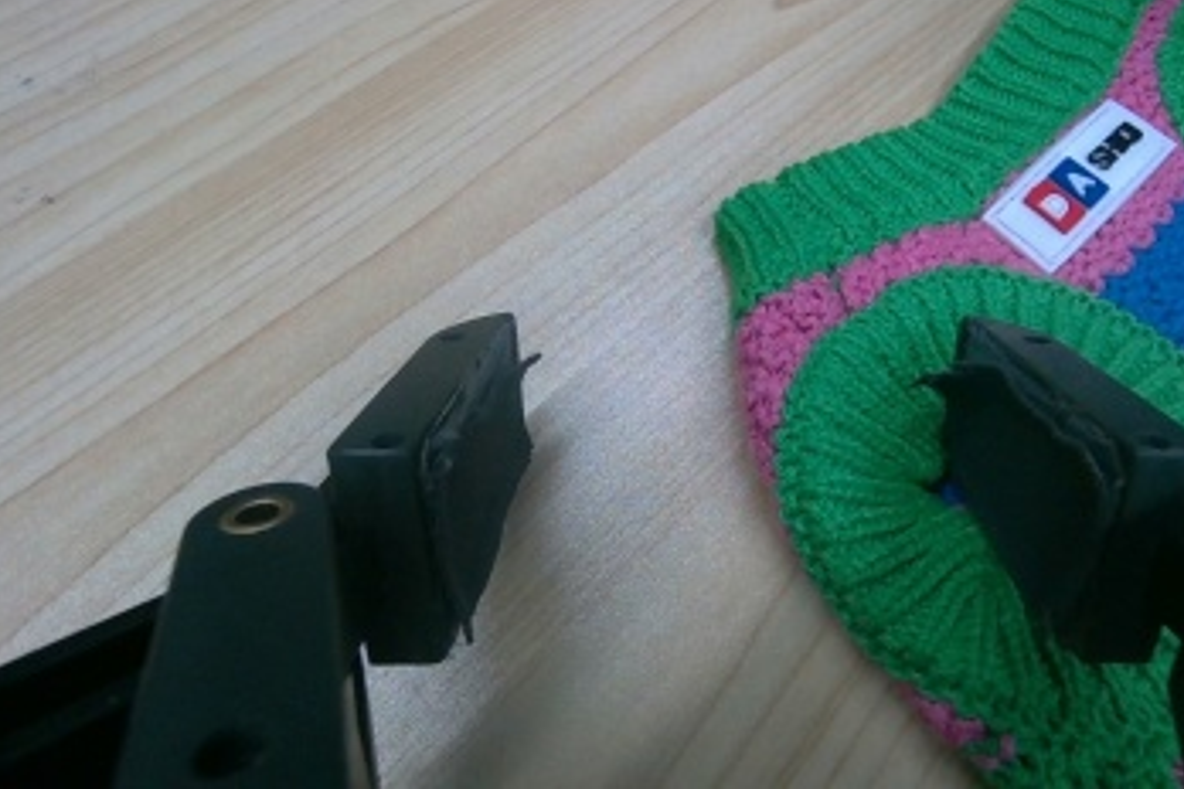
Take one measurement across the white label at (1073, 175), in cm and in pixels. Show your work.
Real span ≈ 1.4 cm
Edge pixels: (1047, 149), (1110, 212)
Span in the image = sqrt((1110 - 1047)^2 + (212 - 149)^2) = 89 px
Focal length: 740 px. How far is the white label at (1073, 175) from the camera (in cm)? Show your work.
Depth = focal length * real span / span in the image = 740 * 1.4 / 89 = 11.6 cm
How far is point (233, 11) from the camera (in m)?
0.14
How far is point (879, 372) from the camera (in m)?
0.10
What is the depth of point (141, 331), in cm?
11.2
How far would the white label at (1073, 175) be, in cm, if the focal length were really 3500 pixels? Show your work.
Depth = focal length * real span / span in the image = 3500 * 1.4 / 89 = 55.1 cm
